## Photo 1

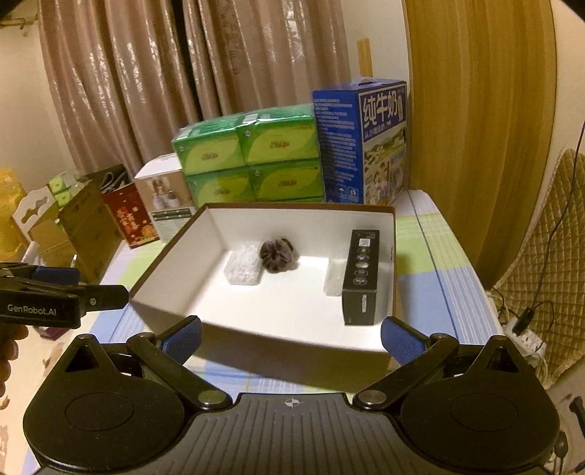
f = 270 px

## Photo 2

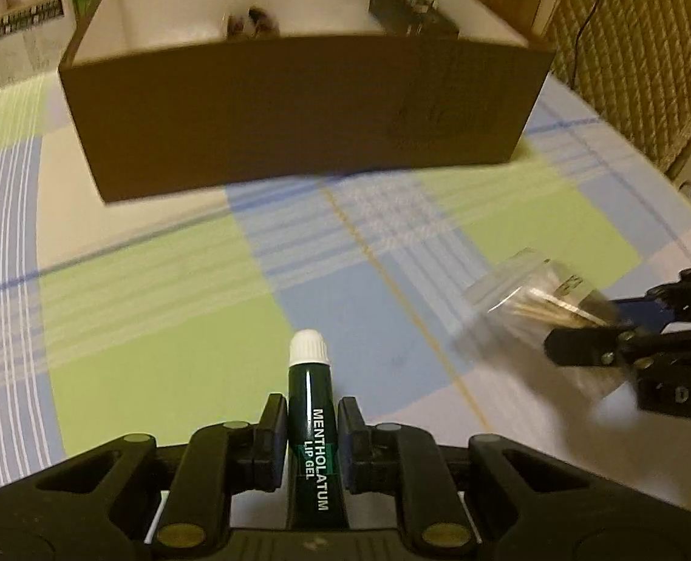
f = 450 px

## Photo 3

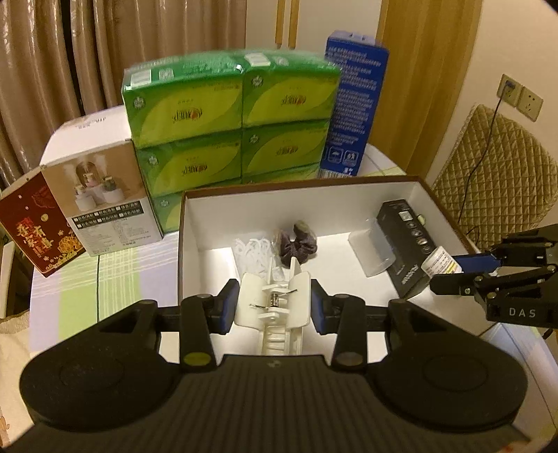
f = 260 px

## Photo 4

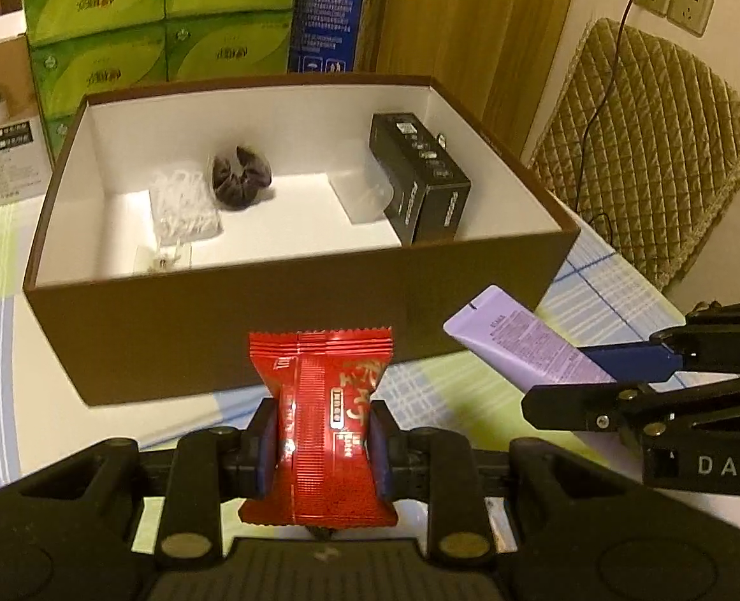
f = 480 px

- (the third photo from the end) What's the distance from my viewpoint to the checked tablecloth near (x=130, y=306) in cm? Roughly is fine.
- roughly 26 centimeters
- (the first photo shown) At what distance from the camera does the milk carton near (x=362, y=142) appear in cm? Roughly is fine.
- roughly 42 centimeters
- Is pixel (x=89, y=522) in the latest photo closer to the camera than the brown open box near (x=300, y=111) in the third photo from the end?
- yep
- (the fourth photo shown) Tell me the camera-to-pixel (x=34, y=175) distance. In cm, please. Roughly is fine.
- roughly 39 centimeters
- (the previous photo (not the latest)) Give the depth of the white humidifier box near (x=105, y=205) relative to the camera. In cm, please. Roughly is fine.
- roughly 29 centimeters
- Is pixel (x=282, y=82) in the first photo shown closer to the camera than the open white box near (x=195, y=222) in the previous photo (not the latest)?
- nope
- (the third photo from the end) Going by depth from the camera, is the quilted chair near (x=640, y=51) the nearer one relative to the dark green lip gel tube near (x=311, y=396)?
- nope
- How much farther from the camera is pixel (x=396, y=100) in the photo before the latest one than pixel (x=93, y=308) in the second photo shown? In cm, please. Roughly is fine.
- 33 centimeters
